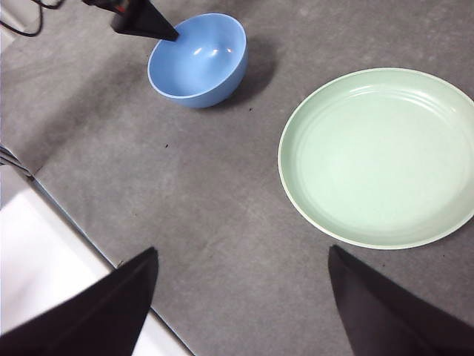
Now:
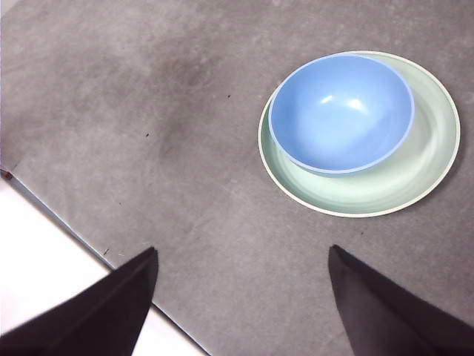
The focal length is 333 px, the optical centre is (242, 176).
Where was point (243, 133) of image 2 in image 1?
[263, 149]
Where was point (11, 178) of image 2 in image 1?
[33, 180]
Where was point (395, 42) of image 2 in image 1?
[429, 59]
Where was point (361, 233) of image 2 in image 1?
[383, 265]
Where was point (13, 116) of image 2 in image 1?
[39, 120]
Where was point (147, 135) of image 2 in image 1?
[166, 146]
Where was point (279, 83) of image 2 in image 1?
[303, 98]
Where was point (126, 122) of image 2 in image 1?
[146, 131]
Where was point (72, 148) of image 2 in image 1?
[94, 155]
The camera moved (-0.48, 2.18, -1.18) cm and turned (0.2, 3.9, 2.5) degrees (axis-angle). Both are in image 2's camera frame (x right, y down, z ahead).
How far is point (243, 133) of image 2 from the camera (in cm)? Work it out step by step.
In image 1: (263, 149)
Lens distortion: small
Corrected for the turn = (263, 149) rotated by (-0.2, -3.9, -2.5) degrees = (239, 150)
Disparity in y = 150 - 133 = 17 px
Pixels from centre = 150 - 176 = -26 px
Depth = (focal length * move down - pixels from centre * move ahead) / disparity = (333 * 2.18 - (-26) * (-1.18)) / 17 = (725.94 - 30.68) / 17 = 695.26 / 17 = 40.9 cm
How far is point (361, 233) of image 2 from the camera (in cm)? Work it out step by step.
In image 1: (383, 265)
Lens distortion: small
Corrected for the turn = (383, 265) rotated by (-0.2, -3.9, -2.5) degrees = (361, 258)
Disparity in y = 258 - 233 = 25 px
Pixels from centre = 258 - 176 = 82 px
Depth = (focal length * move down - pixels from centre * move ahead) / disparity = (333 * 2.18 - 82 * (-1.18)) / 25 = (725.94 - (-96.76)) / 25 = 822.7 / 25 = 32.9 cm
